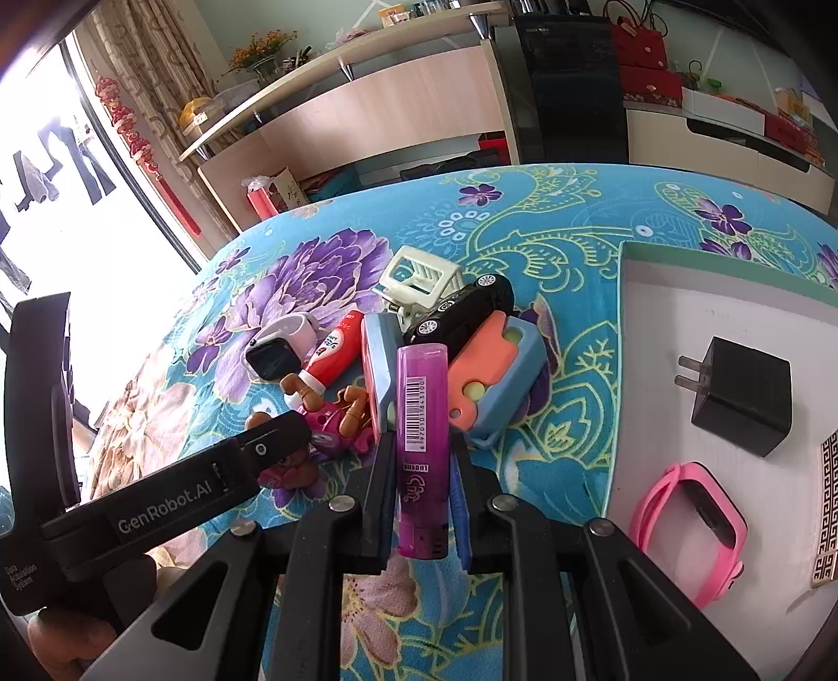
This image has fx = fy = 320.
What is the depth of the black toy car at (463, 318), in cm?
17.5
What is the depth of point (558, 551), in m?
0.064
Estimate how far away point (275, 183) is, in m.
1.130
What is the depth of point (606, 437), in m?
0.128
